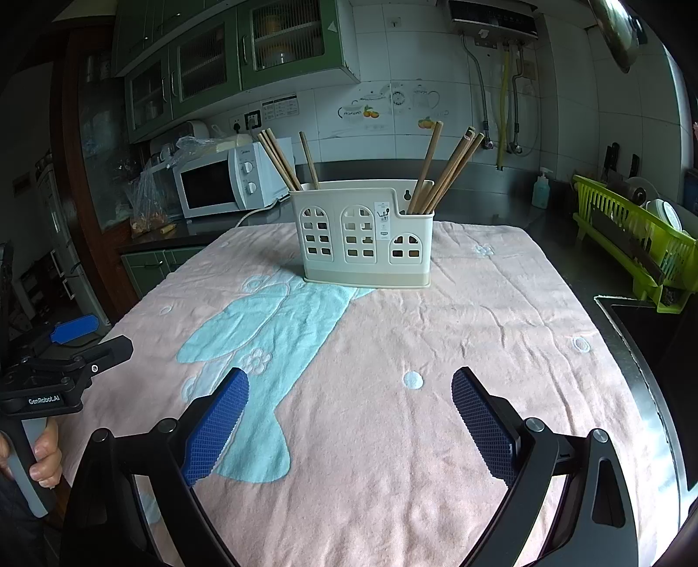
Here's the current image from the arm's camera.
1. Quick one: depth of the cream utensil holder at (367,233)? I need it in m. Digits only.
0.35
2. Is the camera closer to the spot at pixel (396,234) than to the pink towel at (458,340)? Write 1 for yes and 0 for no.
0
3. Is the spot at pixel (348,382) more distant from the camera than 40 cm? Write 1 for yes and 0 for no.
0
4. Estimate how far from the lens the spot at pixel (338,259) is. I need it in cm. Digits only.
38
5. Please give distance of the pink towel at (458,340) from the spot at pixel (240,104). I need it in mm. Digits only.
1269
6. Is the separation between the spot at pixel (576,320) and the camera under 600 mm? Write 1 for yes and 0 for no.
1
